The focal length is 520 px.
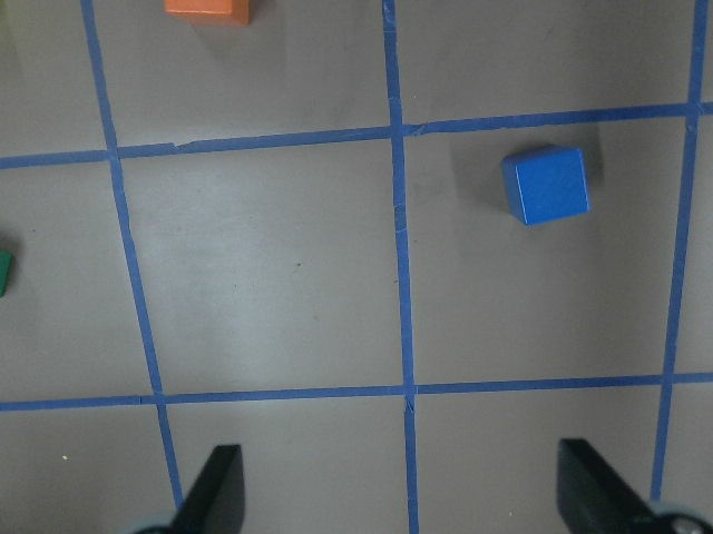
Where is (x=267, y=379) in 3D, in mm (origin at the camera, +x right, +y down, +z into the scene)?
(-87, 107, 500)

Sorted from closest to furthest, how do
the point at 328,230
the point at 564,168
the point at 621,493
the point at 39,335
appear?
the point at 621,493 → the point at 564,168 → the point at 328,230 → the point at 39,335

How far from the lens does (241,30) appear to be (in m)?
0.416

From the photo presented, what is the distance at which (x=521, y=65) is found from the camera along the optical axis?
41.1 cm

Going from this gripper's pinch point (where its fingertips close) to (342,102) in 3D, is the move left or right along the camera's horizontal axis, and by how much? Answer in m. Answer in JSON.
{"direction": "left", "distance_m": 0.025}

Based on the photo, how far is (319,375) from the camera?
1.627 ft

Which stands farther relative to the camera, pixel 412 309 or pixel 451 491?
pixel 451 491

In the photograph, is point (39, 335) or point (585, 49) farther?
point (39, 335)

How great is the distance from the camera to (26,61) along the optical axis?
17.03 inches

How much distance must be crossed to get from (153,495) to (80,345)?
178 mm

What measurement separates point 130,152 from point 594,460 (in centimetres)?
43.5

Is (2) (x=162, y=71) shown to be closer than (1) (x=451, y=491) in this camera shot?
Yes

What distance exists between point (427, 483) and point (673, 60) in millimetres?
438

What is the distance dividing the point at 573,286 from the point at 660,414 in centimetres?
15.8

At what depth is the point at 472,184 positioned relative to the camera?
43.9 cm

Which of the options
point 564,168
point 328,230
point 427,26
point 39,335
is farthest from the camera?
point 39,335

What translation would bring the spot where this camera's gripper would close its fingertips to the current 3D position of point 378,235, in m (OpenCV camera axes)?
(0.006, -0.087, 0.295)

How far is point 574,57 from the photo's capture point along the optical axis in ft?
1.338

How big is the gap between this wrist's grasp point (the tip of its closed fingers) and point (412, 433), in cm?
36.5

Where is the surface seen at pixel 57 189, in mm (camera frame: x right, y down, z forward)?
(-268, -71, 460)

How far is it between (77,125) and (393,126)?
272mm

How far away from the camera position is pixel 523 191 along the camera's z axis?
0.388 metres

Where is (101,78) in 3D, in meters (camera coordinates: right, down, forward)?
(-0.215, -0.160, 0.433)

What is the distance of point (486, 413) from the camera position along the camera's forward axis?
498 millimetres

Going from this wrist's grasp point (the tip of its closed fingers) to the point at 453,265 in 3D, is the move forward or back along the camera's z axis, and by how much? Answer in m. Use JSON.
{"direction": "forward", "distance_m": 0.299}

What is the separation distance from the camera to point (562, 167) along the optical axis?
382 mm

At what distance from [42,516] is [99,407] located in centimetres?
16.0
